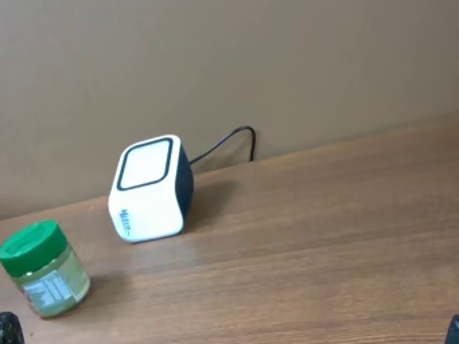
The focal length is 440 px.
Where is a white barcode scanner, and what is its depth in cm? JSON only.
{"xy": [152, 183], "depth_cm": 52.1}
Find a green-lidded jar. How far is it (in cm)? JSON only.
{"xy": [39, 261], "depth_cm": 42.8}
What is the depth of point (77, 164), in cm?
70.7
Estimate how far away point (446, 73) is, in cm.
55.7
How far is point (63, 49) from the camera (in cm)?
61.8
